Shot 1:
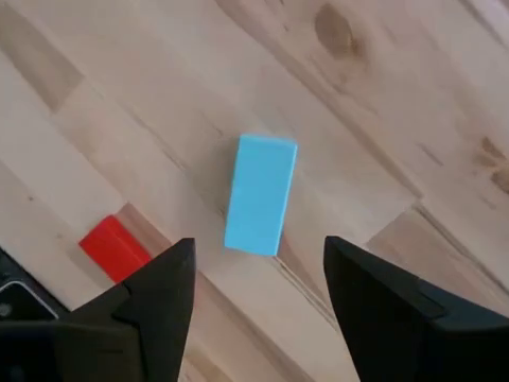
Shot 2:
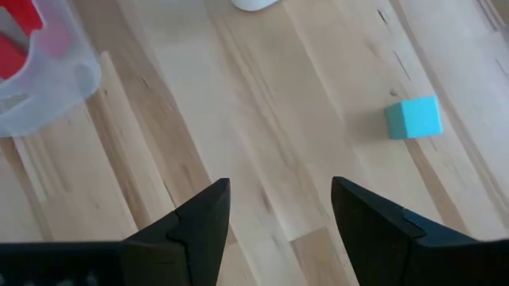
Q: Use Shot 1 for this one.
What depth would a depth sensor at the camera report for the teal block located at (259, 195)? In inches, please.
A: Roughly 7 inches from the viewpoint.
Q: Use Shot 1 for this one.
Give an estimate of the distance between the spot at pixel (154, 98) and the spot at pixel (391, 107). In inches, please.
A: It's about 5 inches.
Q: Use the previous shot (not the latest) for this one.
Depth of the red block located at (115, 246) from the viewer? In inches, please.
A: Its depth is about 8 inches.
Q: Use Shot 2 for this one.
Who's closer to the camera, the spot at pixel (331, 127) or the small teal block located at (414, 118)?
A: The small teal block located at (414, 118).
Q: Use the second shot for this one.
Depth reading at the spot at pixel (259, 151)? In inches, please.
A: It's roughly 10 inches from the lens.
